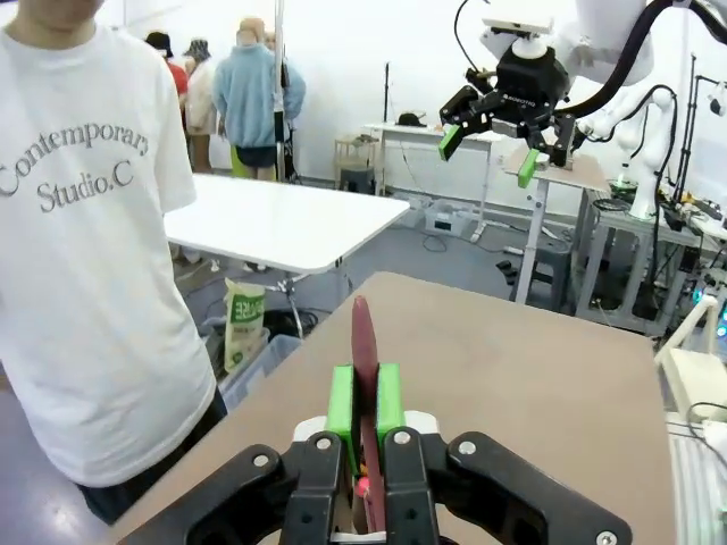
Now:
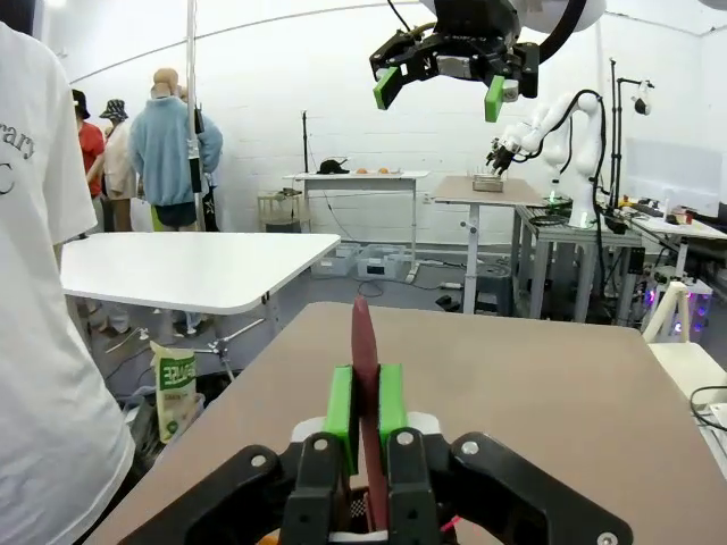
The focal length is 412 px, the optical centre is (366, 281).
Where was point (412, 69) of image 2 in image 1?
[472, 124]
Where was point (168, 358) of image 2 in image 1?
[241, 294]
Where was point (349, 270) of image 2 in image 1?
[417, 223]
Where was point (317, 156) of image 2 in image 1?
[397, 106]
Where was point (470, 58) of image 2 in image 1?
[518, 125]
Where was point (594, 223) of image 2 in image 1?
[653, 216]
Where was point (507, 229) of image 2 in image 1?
[576, 201]
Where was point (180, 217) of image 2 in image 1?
[260, 159]
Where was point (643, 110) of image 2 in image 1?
[717, 111]
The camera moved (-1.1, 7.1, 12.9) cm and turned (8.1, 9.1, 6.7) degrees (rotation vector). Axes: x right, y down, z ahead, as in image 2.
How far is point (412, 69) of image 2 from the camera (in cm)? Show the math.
Match in image 1: (472, 124)
Lens distortion: too large to triangulate
Depth by eye ~ 34.7 cm
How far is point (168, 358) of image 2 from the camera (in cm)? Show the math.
Match in image 1: (241, 294)
Lens distortion: too large to triangulate
Depth by eye ~ 150.8 cm
